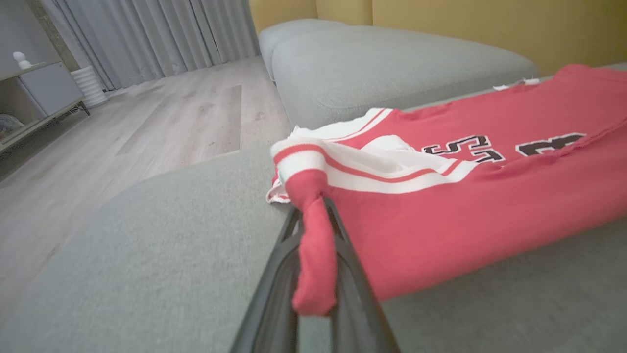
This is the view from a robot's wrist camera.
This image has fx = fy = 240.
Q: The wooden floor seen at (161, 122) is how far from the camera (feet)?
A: 5.3
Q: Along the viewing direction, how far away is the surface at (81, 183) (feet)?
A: 3.7
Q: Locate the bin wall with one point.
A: no bin wall in this image
